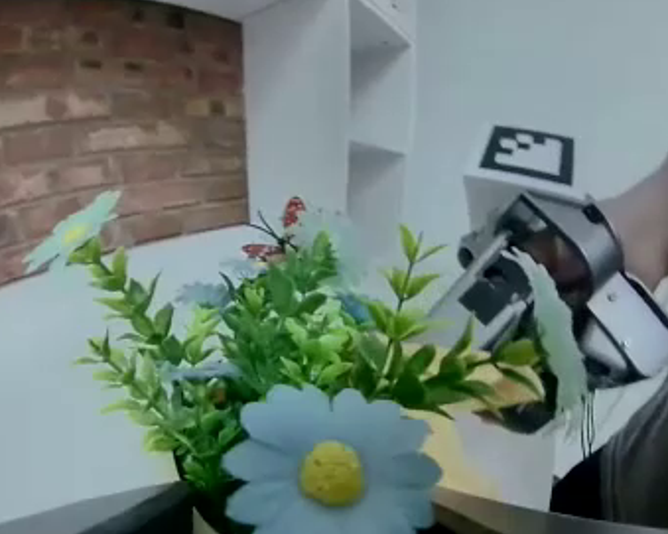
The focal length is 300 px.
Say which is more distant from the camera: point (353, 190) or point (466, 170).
point (353, 190)
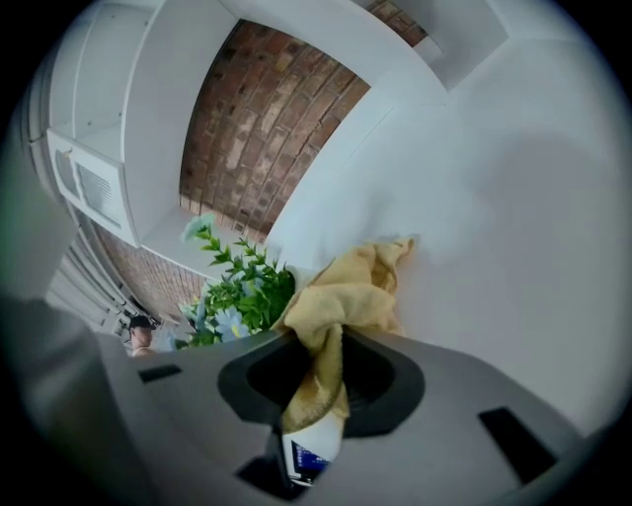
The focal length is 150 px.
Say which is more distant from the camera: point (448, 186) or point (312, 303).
point (448, 186)
